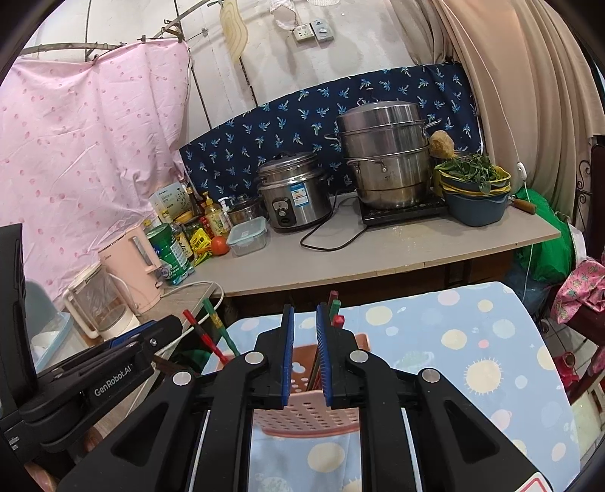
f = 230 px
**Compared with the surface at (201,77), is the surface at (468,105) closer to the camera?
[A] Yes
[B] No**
[A] Yes

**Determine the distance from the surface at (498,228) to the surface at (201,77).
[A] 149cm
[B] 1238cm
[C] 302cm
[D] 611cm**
[A] 149cm

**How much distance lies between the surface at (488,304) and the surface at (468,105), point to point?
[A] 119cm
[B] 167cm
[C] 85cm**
[C] 85cm

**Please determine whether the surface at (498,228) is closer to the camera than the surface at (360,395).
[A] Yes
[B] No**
[B] No

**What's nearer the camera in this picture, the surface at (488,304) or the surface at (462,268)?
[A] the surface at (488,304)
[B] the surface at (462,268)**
[A] the surface at (488,304)

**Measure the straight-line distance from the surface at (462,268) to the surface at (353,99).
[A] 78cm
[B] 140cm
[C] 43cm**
[A] 78cm

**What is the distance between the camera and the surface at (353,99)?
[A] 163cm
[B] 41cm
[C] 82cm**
[C] 82cm

